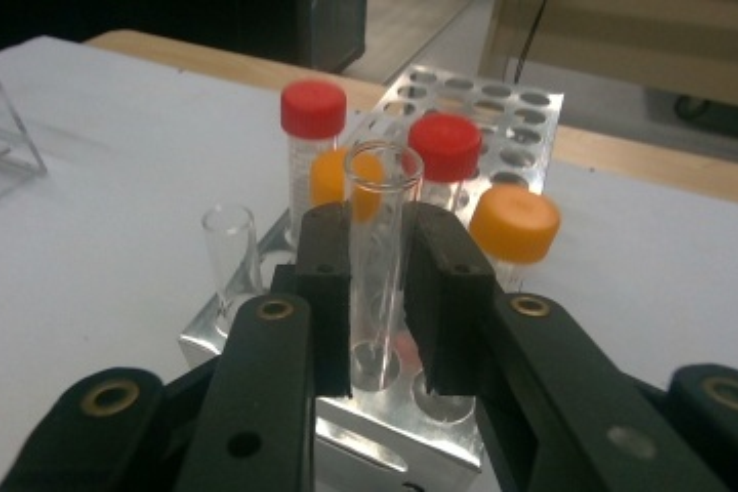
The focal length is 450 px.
> What does the red cap at (312, 97) measure across in centimetres? Round it. Number only.
2
> What's the camera depth reading for the red cap at (312, 97) in centimetres? Round it. Number only.
14
